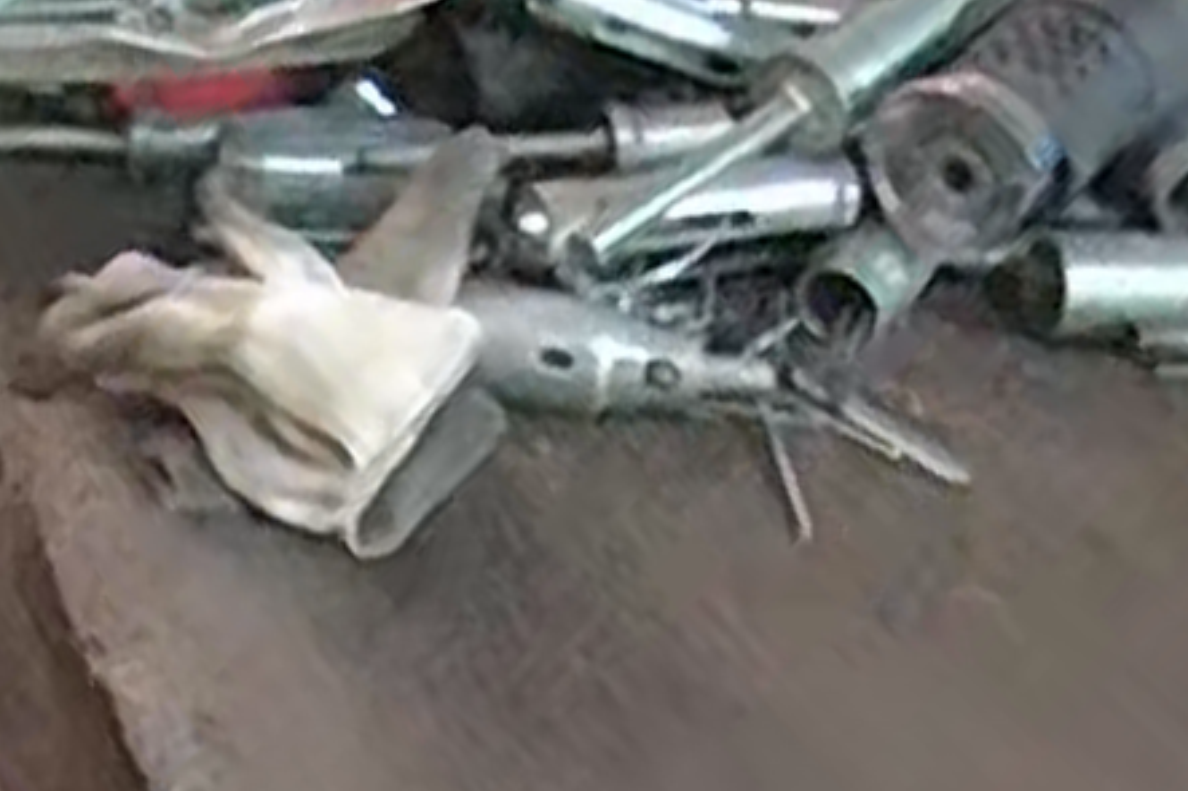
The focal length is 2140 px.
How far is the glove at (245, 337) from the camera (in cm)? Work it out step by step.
Edge pixels: (37, 343), (481, 343)
Real size ≈ 9.3 cm
Size in the image = 481 - 37 = 444 px
Depth = focal length * real size / size in the image = 2140 * 9.3 / 444 = 44.8 cm
